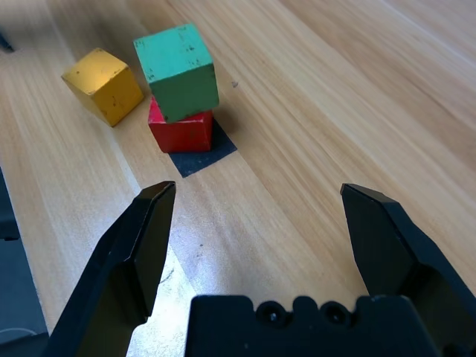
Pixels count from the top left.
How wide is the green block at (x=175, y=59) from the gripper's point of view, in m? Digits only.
0.041
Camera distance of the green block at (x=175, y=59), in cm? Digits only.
18.0
